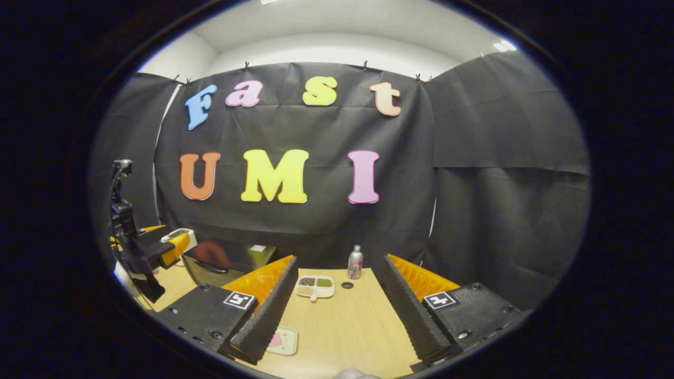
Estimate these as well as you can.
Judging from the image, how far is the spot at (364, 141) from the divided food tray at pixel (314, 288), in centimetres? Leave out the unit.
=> 82.3
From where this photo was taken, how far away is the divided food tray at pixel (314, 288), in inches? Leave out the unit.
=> 22.7
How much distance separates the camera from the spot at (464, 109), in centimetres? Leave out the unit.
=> 58.8
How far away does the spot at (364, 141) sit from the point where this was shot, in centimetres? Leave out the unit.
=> 83.9
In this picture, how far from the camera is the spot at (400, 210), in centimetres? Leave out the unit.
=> 85.5
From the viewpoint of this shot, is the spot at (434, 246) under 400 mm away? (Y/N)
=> N
